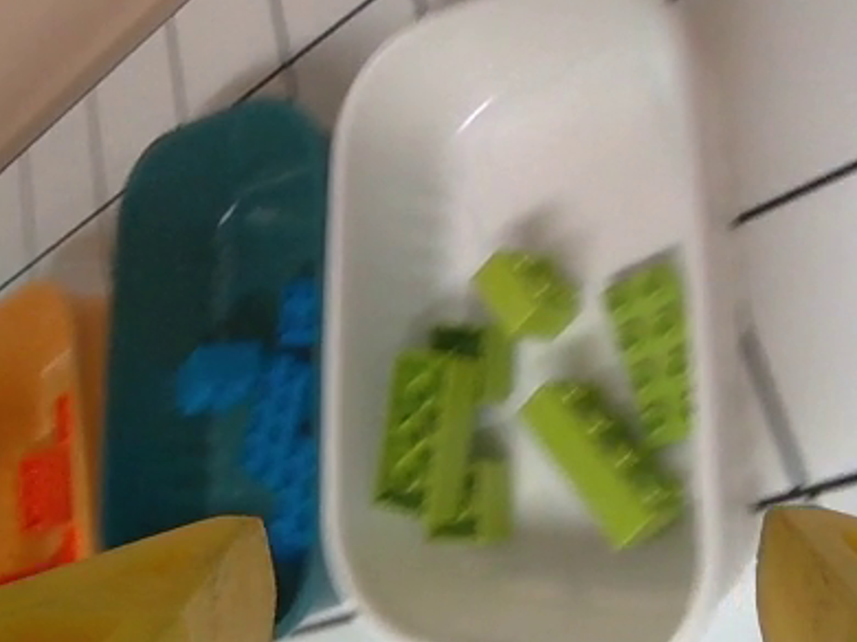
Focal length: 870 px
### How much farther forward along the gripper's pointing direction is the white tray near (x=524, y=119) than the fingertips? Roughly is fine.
12 inches

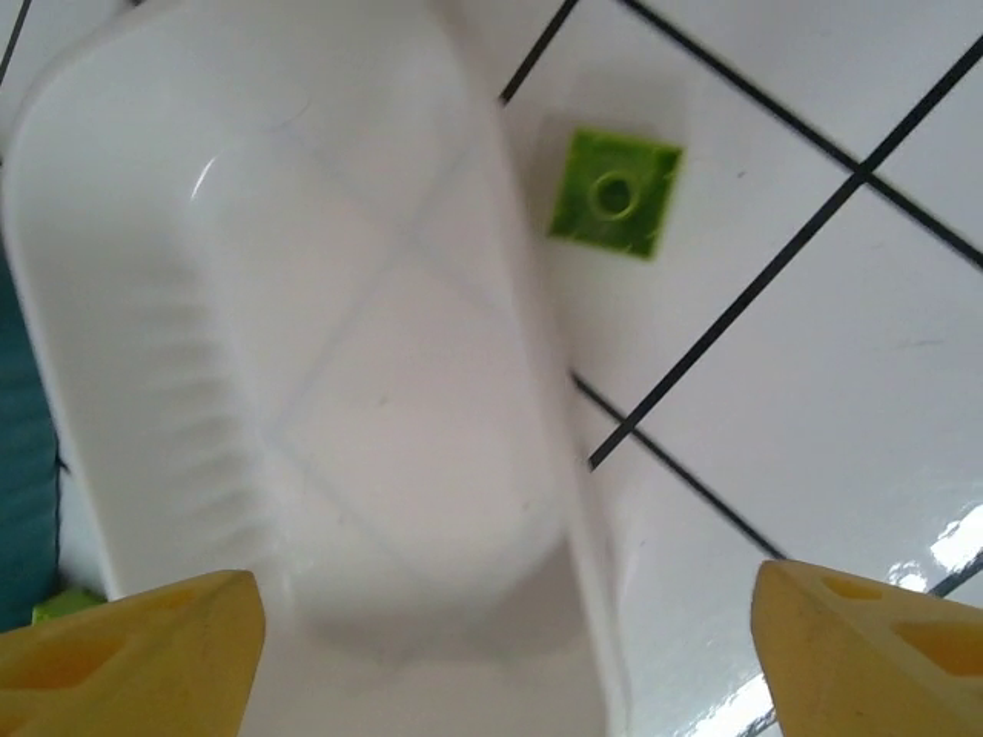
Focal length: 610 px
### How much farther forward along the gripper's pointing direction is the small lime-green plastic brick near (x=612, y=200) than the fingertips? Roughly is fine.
4 inches

